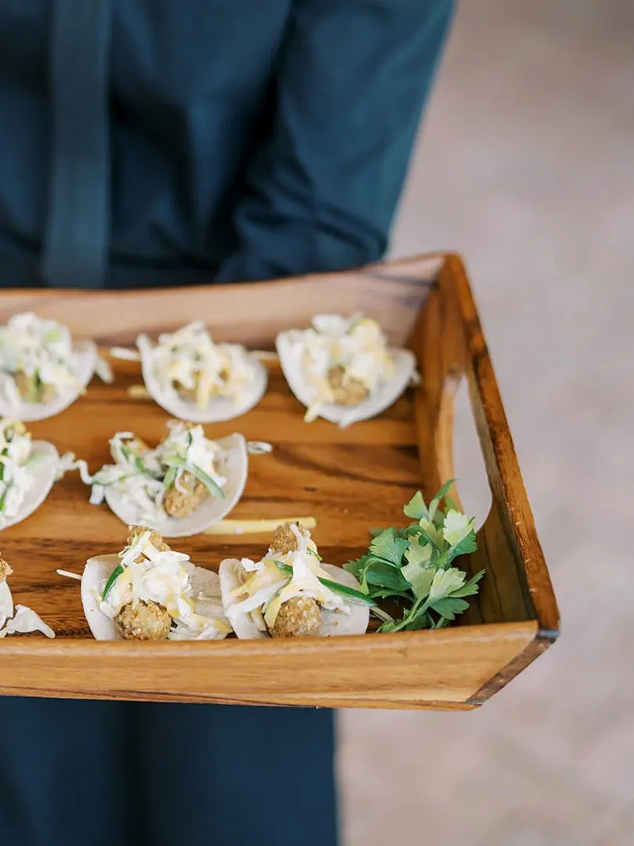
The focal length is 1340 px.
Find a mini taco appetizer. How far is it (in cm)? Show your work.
Position in the image: (171, 479)
Edges: (86, 483), (246, 473)
Apparent span = √((246 - 86)² + (483 - 473)²) = 160 px
Real span ≈ 8.7 cm
Distance from the camera = focal length · real span / apparent span = 1340 · 8.7 / 160 = 72.9 cm
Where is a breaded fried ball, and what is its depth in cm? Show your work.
Position in the image: (144, 622)
Edges: (115, 620), (171, 623)
Apparent span = √((171 - 115)² + (623 - 620)²) = 56 px
Real span ≈ 2.7 cm
Distance from the camera = focal length · real span / apparent span = 1340 · 2.7 / 56 = 64.6 cm
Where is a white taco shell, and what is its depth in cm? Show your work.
Position in the image: (328, 617)
Edges: (223, 598), (369, 614)
Apparent span = √((369 - 223)² + (614 - 598)²) = 147 px
Real span ≈ 7.1 cm
Distance from the camera = focal length · real span / apparent span = 1340 · 7.1 / 147 = 64.7 cm
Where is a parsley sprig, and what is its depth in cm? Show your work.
Position in the image: (420, 565)
Edges: (393, 631), (454, 480)
Apparent span = √((454 - 393)² + (631 - 480)²) = 163 px
Real span ≈ 8.0 cm
Distance from the camera = focal length · real span / apparent span = 1340 · 8.0 / 163 = 65.8 cm
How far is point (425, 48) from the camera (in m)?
0.83
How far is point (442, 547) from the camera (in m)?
0.66
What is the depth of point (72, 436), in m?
0.78
